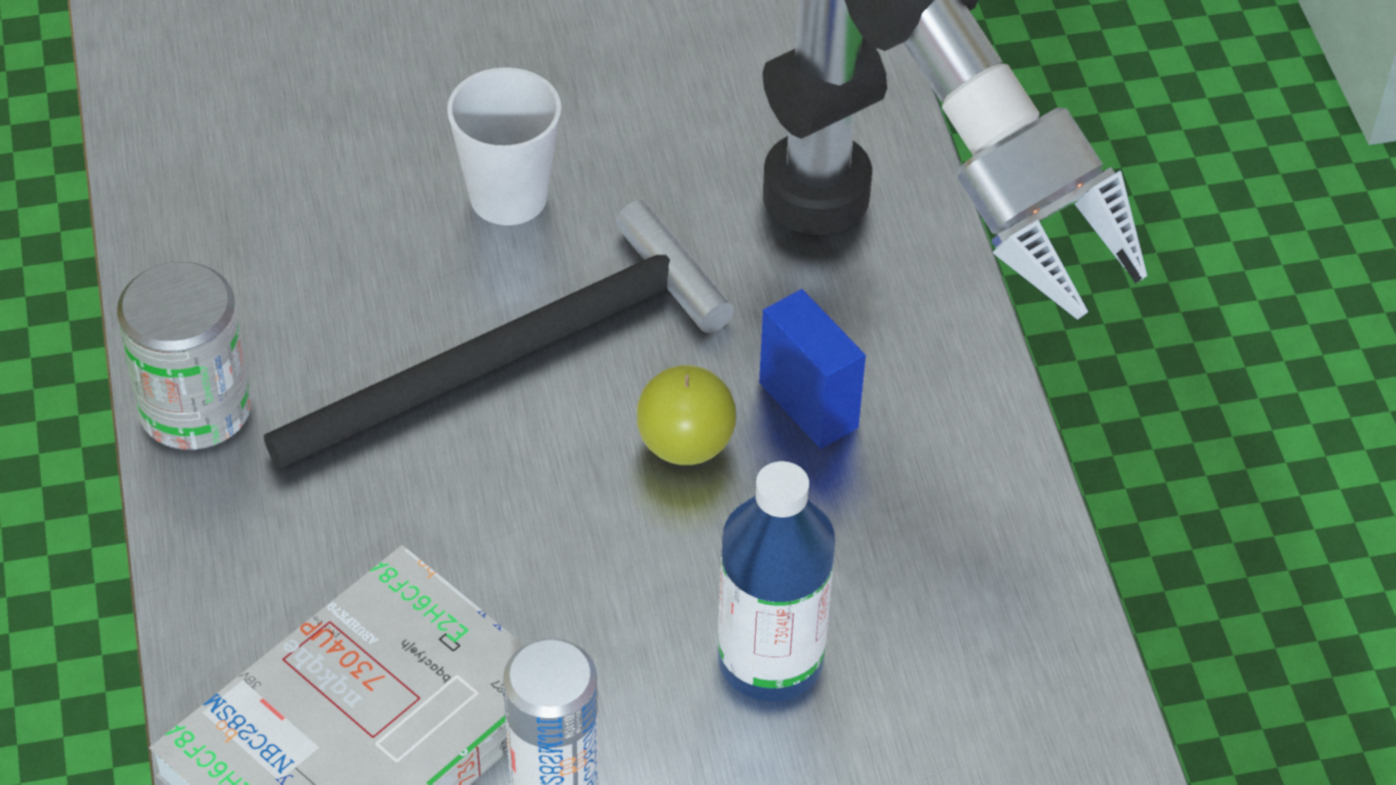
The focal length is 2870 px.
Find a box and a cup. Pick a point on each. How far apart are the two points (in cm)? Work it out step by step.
Box: at (811, 368), depth ≈ 184.0 cm
Cup: at (506, 141), depth ≈ 201.8 cm
Gap across the image ≈ 26.3 cm
Depth gap = 201.8 − 184.0 = 17.8 cm
Total distance = √(gap across the image² + depth gap²) = √(26.3² + 17.8²) = 31.8 cm
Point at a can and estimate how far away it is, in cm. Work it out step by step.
Position in the image: (184, 355)
Edge pixels: (168, 263), (199, 448)
Size in pixels = √((199 − 168)² + (448 − 263)²) = 188 px
Physical size ≈ 12.5 cm
Depth = focal length × physical size ÷ size in pixels = 2870 × 12.5 ÷ 188 = 190.8 cm
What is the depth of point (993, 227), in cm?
173.3
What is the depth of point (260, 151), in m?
2.046
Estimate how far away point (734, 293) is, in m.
1.970
